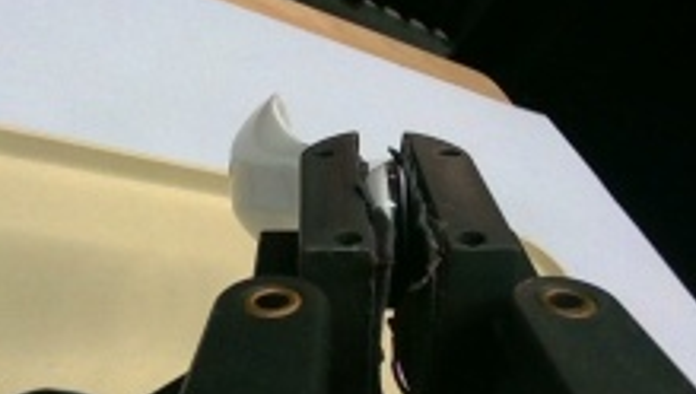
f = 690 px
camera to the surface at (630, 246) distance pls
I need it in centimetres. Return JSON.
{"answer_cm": 59.8}

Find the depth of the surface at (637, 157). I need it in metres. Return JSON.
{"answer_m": 1.401}

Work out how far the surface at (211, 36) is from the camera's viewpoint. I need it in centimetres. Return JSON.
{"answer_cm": 46.1}

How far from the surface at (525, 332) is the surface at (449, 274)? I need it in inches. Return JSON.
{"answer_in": 0.5}

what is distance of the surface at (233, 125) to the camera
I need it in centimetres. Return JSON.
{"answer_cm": 39.7}

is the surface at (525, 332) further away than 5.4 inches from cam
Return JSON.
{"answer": false}

